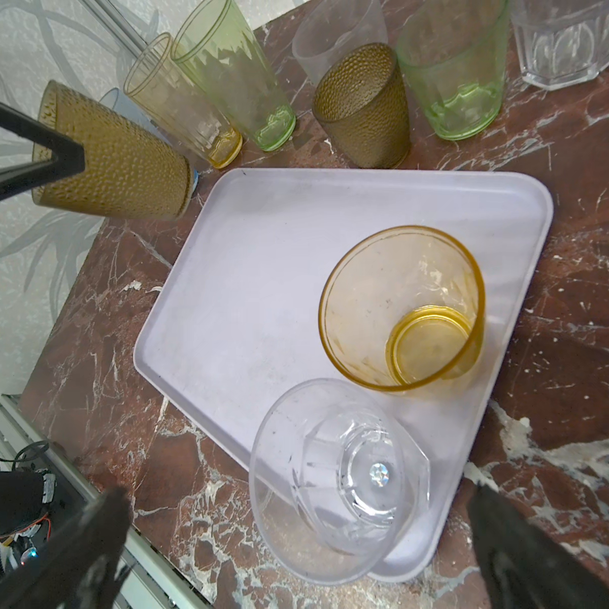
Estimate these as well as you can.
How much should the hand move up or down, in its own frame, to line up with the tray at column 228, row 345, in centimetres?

down by 10.7 cm

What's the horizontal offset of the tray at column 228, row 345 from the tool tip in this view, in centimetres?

left by 7.4 cm

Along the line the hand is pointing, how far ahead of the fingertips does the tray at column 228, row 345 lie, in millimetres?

242 mm

